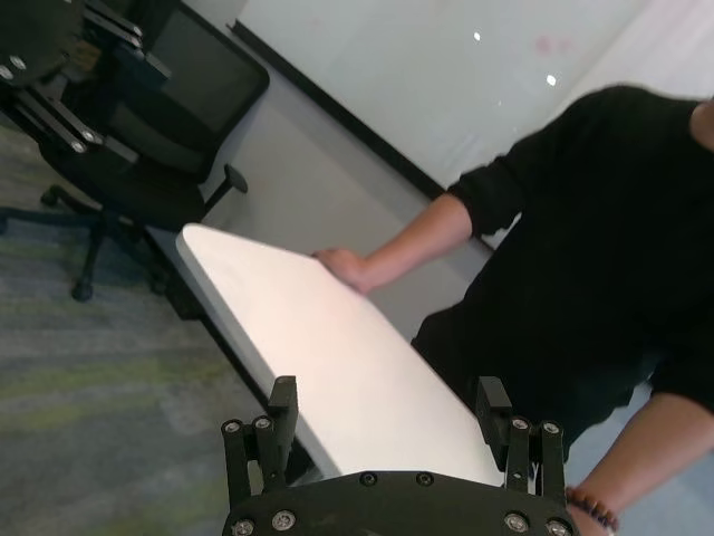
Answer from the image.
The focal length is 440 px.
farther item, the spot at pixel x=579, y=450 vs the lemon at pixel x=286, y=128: Lemon not found
